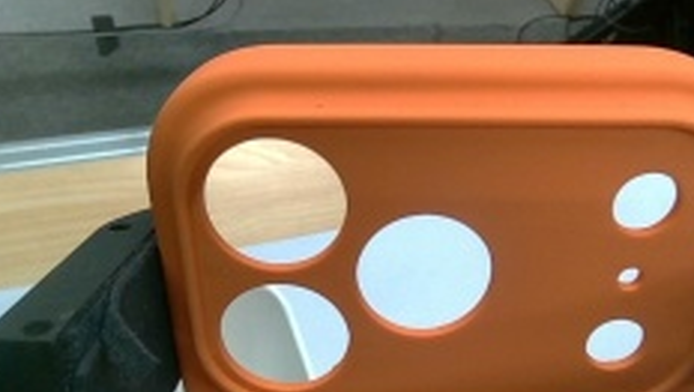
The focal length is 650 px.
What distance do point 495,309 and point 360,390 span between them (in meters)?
0.022

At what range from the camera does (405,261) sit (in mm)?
398

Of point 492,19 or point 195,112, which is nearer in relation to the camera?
point 195,112

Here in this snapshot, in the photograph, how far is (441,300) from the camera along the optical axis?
38.3cm

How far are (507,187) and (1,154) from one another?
1.391 meters

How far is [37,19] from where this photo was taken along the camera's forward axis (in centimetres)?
157.3

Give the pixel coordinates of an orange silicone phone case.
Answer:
(456,324)

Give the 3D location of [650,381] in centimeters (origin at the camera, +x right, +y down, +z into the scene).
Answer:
(4.1, 2.5, 8.5)

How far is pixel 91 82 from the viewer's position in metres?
1.466

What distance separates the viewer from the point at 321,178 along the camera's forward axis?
18.18 inches

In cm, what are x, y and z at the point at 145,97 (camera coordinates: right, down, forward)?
(-44.5, -21.6, 146.7)

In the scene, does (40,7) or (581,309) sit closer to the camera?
(581,309)

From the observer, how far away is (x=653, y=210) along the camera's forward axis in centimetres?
46.6

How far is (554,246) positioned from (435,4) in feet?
6.317

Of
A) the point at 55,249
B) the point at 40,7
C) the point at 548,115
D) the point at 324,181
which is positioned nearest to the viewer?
the point at 548,115

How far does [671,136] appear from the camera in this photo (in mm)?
73

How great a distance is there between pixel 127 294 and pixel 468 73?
0.047 metres

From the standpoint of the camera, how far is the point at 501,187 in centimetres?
7.6
